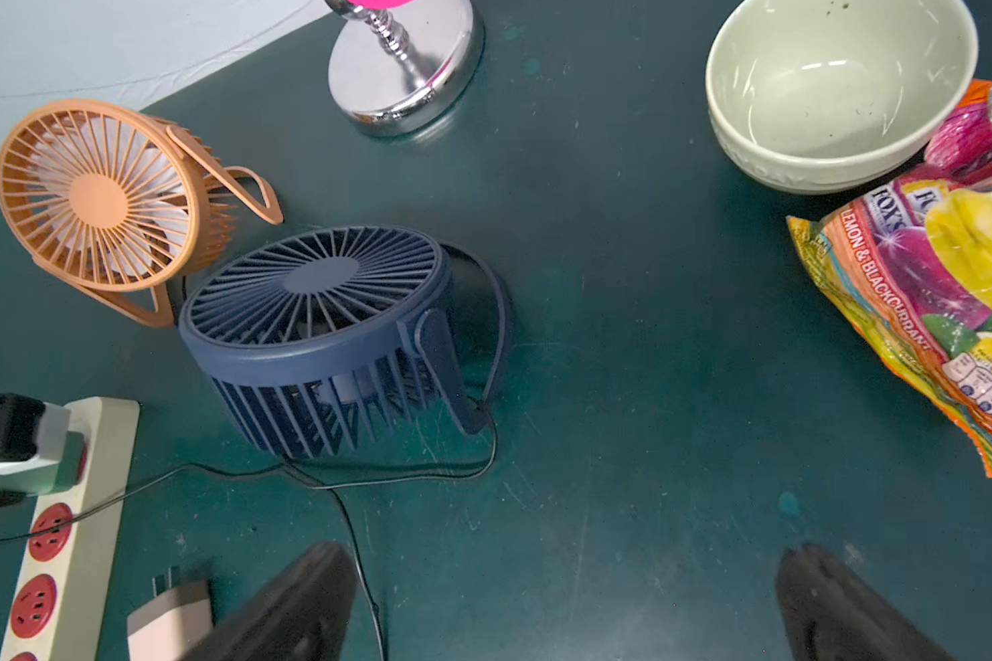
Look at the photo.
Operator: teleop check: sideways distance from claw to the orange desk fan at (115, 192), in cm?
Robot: That's 32.9 cm to the left.
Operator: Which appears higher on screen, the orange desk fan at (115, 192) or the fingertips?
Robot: The orange desk fan at (115, 192) is higher in the picture.
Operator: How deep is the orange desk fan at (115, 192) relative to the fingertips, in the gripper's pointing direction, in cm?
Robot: 26.9 cm forward.
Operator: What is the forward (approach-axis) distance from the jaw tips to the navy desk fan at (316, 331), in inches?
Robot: The navy desk fan at (316, 331): 4.7 in.
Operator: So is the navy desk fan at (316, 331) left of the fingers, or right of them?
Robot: I'd say left.
